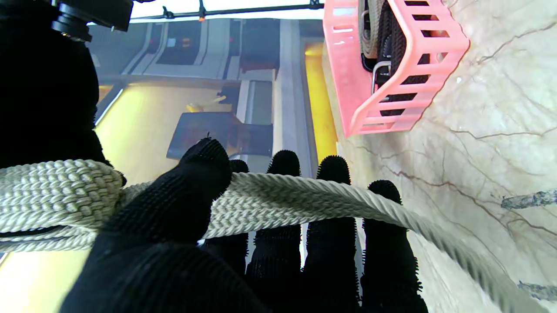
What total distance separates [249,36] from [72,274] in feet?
2.79

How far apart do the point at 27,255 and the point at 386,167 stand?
61.8 cm

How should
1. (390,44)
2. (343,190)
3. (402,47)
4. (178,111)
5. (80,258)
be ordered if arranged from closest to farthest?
(343,190) < (402,47) < (390,44) < (80,258) < (178,111)

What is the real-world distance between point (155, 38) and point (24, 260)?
797mm

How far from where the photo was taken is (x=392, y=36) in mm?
255

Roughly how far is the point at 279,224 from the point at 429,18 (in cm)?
23.3

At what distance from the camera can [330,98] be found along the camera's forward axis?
70.6 cm

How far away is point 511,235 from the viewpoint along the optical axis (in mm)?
161

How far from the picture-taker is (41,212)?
99 millimetres

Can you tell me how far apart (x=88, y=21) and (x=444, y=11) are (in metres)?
0.27

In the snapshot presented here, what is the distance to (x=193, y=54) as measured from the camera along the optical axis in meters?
0.83

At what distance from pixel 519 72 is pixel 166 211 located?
0.22 meters

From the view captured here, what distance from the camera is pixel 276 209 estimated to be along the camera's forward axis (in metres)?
0.11

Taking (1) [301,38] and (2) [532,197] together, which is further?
(1) [301,38]

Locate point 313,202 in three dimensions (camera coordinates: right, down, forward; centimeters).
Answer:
(1.8, 1.7, 10.6)

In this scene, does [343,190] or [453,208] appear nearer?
[343,190]

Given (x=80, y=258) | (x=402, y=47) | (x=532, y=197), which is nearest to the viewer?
(x=532, y=197)

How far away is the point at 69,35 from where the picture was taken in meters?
0.13

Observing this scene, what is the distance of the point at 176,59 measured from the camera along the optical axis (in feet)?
2.67

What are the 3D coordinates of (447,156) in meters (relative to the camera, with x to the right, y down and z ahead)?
(0.166, -0.008, 0.224)

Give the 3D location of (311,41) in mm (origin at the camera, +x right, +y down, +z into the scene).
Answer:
(142, -444, 853)

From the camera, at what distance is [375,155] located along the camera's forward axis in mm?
392

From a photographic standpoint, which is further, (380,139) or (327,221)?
(380,139)
